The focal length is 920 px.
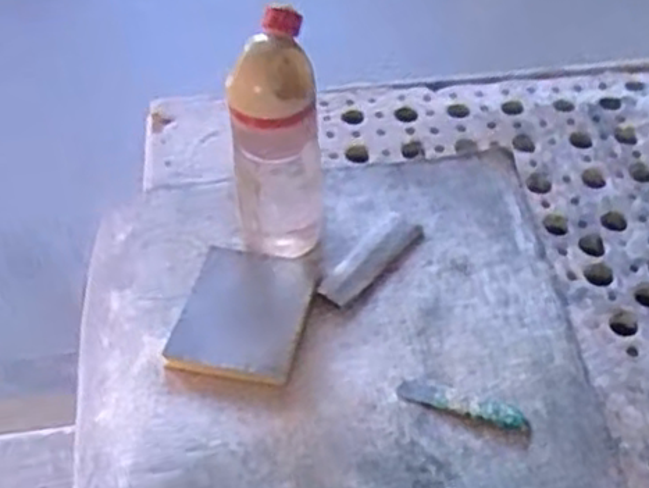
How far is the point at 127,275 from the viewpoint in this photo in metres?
0.84

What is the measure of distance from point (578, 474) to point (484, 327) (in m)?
0.15

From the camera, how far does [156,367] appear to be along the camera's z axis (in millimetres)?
745

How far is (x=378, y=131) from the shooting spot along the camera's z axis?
3.168 ft

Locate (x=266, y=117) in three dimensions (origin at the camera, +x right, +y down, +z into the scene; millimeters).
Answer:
(-44, -96, 702)

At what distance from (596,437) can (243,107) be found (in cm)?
36.3

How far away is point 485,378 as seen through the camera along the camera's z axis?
707 mm

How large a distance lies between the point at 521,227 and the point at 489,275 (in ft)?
0.23

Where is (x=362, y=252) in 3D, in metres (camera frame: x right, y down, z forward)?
(0.034, 0.008, 0.813)

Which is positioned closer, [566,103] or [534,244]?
[534,244]

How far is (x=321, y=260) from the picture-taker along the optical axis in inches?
31.63

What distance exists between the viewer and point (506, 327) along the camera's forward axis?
0.74 meters

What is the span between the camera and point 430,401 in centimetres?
69.9

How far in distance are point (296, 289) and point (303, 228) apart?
0.08m

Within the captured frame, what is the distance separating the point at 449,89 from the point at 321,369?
414mm

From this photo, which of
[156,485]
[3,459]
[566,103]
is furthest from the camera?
[3,459]

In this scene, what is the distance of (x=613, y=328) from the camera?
740mm

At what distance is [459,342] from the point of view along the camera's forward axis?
737 millimetres

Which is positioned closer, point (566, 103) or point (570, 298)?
point (570, 298)

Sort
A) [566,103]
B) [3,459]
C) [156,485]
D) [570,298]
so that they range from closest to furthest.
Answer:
[156,485]
[570,298]
[566,103]
[3,459]

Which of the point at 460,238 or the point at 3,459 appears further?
the point at 3,459

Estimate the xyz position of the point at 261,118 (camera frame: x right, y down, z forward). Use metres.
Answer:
(-0.047, -0.095, 0.701)

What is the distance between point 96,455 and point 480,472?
29.7 cm
